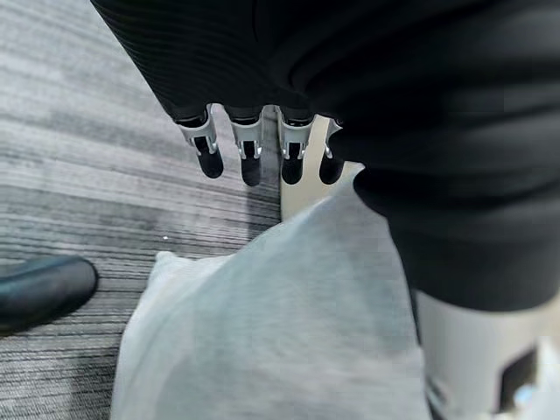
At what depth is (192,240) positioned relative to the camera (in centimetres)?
40.6

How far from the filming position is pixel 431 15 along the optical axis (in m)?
0.041

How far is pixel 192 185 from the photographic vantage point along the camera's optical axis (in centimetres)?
43.7

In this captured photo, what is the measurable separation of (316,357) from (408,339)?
0.026 metres

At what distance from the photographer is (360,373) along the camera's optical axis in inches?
2.81

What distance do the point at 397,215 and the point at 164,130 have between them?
474 millimetres

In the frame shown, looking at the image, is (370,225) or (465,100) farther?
(370,225)

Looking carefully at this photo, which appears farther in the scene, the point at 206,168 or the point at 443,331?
the point at 206,168

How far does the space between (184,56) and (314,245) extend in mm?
67

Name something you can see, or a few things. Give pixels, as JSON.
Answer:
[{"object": "grey cushion", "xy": [280, 324]}]

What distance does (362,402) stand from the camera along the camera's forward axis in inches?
2.77

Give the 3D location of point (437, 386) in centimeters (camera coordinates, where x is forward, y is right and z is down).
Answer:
(6.3, 3.4, 3.7)

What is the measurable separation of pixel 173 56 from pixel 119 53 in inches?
20.27

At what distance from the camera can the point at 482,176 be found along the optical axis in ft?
0.154

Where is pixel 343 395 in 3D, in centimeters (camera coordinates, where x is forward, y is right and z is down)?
(7.3, 1.5, 4.5)

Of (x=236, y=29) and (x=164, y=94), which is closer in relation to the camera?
(x=236, y=29)

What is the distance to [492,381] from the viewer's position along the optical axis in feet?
0.186

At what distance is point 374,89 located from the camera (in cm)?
5.3
